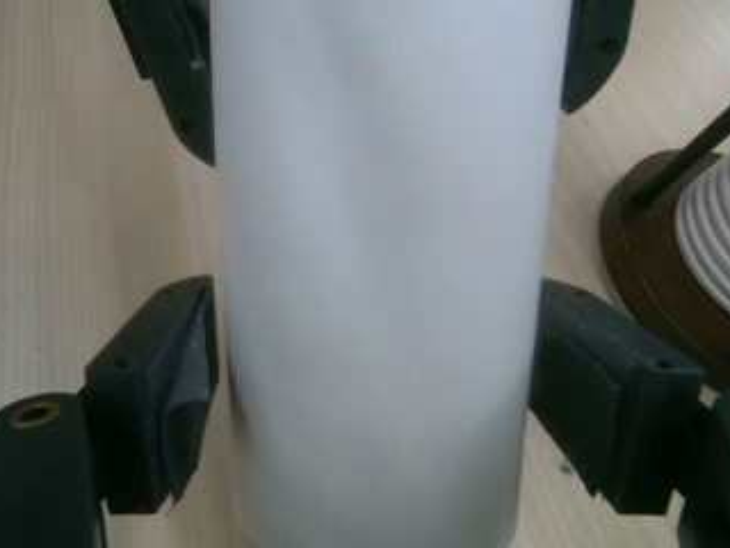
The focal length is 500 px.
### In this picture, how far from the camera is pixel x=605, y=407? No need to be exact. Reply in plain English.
From the lens, pixel x=605, y=407 is about 7 cm away.

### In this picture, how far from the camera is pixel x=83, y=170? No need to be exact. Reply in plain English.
From the lens, pixel x=83, y=170 is about 16 cm away.

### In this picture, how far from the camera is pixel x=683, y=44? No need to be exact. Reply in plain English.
From the lens, pixel x=683, y=44 is about 26 cm away.

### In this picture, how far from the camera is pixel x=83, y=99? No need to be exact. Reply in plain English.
From the lens, pixel x=83, y=99 is about 17 cm away.

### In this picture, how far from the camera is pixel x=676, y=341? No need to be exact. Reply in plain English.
From the lens, pixel x=676, y=341 is about 17 cm away.

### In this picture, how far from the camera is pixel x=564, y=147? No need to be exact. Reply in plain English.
From the lens, pixel x=564, y=147 is about 21 cm away.

